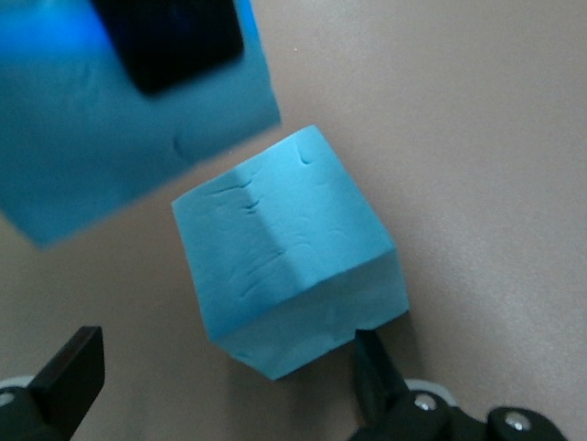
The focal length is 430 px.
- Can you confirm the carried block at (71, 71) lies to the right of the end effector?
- nope
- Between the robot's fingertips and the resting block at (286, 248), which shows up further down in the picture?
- the robot's fingertips
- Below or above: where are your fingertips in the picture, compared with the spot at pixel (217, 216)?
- below
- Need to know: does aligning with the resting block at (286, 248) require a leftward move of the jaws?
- nope
